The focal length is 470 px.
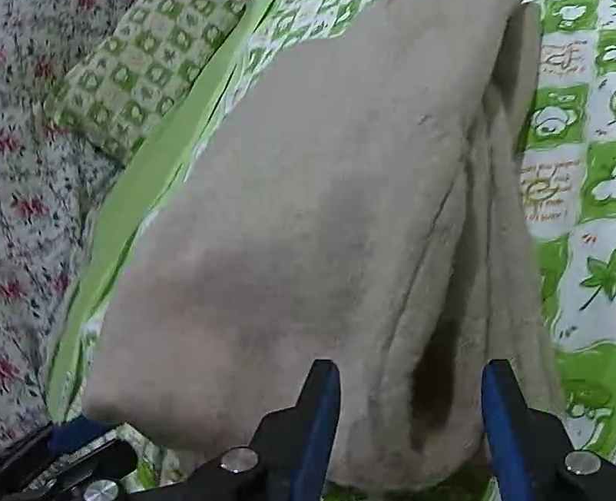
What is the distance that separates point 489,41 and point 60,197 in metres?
0.670

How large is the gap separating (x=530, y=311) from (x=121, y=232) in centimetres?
53.5

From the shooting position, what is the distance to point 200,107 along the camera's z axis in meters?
0.638

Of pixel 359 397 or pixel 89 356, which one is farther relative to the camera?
pixel 89 356

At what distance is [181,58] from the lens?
71.8 cm

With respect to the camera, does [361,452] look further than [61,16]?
No

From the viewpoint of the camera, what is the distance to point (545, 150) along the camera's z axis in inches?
7.84

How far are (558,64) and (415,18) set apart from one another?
0.281 ft

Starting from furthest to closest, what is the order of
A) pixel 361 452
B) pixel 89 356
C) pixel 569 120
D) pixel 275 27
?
1. pixel 275 27
2. pixel 89 356
3. pixel 569 120
4. pixel 361 452

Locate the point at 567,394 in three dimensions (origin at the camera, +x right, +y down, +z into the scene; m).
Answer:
(0.083, 0.048, 0.132)

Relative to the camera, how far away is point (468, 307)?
14.0cm

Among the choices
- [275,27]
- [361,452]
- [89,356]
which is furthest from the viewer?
[275,27]

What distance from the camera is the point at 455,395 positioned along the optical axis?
0.431 ft

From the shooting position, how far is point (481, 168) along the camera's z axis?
16.2 centimetres

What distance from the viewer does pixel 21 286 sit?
0.591m

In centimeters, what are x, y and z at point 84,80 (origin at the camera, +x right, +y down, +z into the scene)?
(-38.5, -27.5, 69.2)

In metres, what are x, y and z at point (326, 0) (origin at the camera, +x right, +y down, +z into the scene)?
(0.009, -0.284, 0.488)

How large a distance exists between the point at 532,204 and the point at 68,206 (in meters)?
0.673

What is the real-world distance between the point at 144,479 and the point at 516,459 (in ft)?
0.904

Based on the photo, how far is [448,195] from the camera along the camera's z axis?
14.8 centimetres

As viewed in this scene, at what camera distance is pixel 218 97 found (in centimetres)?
59.5

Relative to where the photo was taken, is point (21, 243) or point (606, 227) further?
point (21, 243)

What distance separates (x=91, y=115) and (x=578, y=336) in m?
0.764
